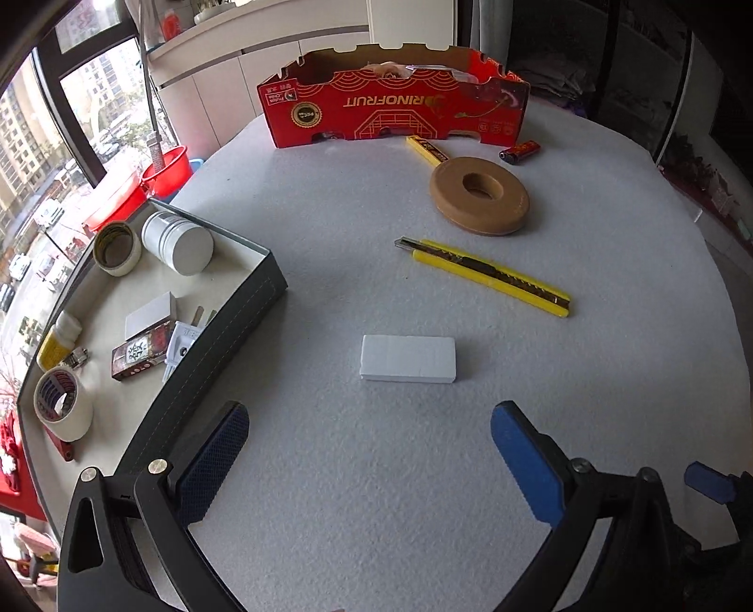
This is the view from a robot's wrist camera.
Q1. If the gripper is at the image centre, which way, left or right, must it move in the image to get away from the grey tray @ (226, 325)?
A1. right

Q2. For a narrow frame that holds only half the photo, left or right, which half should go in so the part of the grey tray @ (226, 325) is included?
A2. left

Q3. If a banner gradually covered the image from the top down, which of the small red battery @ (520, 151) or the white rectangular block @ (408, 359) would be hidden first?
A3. the small red battery

